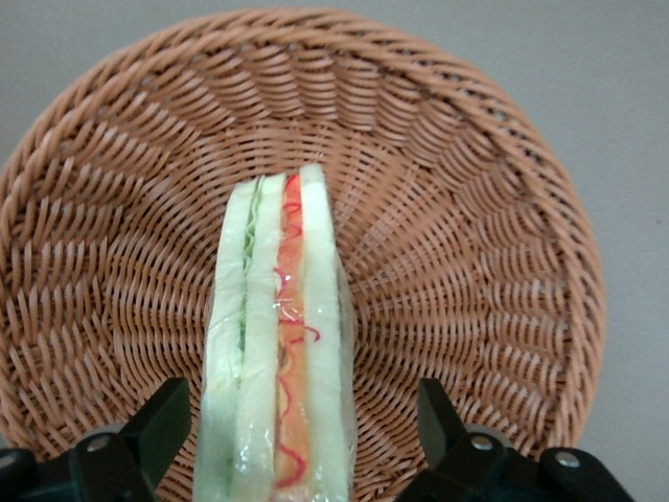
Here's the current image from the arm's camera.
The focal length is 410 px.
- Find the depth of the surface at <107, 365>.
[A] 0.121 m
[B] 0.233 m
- [B] 0.233 m
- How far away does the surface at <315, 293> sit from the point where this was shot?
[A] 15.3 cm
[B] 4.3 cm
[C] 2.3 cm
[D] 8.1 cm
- [A] 15.3 cm
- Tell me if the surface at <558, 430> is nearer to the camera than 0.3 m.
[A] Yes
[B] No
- [A] Yes
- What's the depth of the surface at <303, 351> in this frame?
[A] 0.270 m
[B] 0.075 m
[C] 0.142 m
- [C] 0.142 m
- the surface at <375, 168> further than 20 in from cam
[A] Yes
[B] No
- [B] No
